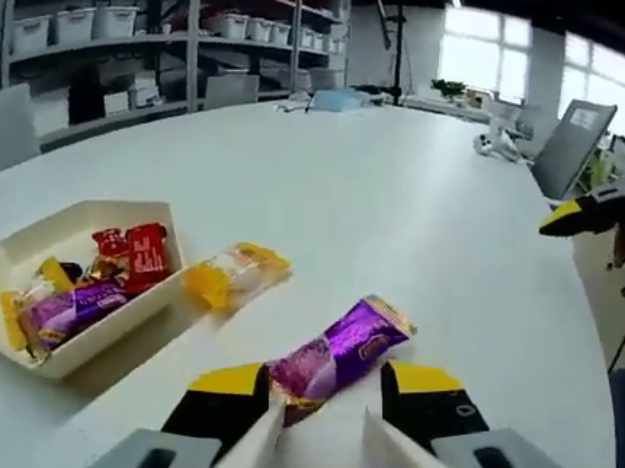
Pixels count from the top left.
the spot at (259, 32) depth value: 245.2 centimetres.
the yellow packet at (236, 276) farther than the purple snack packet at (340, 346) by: 4.8 centimetres.
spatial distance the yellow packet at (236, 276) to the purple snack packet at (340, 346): 8.5 centimetres.
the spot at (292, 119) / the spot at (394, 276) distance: 78.5 centimetres.
